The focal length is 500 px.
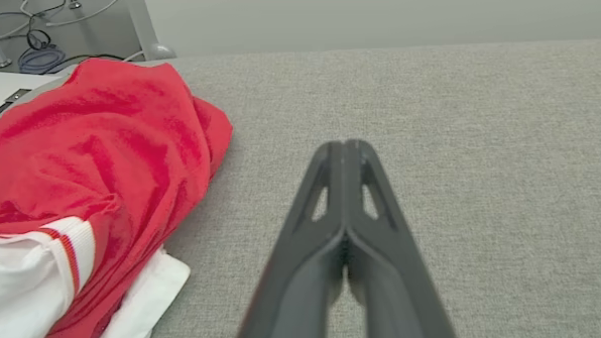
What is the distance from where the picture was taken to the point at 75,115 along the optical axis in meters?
0.364

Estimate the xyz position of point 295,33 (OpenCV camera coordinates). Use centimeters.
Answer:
(-0.7, -19.8, 70.2)

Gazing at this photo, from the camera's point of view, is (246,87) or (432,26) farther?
(432,26)

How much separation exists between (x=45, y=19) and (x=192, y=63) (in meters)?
1.311

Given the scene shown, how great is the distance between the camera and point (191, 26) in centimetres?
71.9

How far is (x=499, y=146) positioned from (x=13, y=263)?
273 millimetres

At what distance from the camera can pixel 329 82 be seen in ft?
1.323

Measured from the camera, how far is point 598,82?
1.184 feet

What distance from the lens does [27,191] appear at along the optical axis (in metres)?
0.242

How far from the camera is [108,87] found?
362mm

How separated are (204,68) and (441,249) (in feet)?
0.954

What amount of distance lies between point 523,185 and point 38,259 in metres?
0.254

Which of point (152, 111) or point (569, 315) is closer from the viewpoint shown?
point (569, 315)

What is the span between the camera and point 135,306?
0.802ft

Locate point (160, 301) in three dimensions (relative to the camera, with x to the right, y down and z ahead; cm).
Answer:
(-6.9, 6.5, 25.1)

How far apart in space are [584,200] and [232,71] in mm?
300

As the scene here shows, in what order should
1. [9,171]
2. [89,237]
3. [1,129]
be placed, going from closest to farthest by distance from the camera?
1. [89,237]
2. [9,171]
3. [1,129]

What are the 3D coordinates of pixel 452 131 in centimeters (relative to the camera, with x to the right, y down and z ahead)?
(10.4, -2.6, 33.1)

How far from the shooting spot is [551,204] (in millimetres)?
275

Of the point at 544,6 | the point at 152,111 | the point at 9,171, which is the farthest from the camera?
the point at 544,6

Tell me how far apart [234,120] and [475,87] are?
18.9 cm

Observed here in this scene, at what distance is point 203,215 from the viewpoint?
12.02 inches

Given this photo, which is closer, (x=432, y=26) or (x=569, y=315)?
(x=569, y=315)
